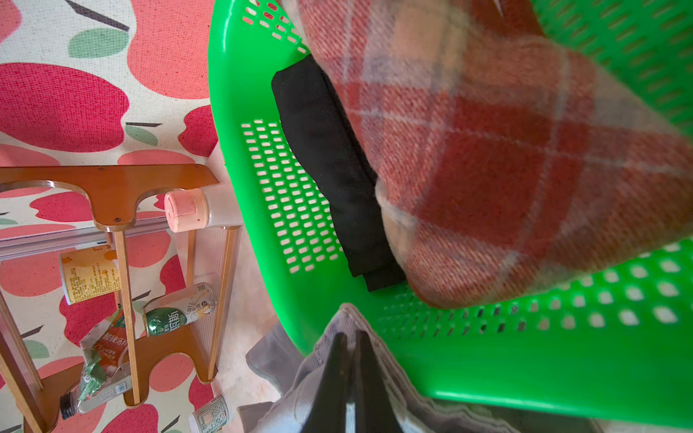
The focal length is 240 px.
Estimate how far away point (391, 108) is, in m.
0.094
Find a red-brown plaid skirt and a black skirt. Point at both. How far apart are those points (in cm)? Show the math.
Red-brown plaid skirt: pixel (506, 149), depth ≈ 8.4 cm
Black skirt: pixel (338, 176), depth ≈ 17.1 cm
Difference across the image ≈ 6.1 cm
Depth difference = 17.1 − 8.4 = 8.7 cm
Total distance = √(difference across the image² + depth difference²) = √(6.1² + 8.7²) = 10.6 cm
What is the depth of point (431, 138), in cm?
9.1
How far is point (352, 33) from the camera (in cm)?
9.0
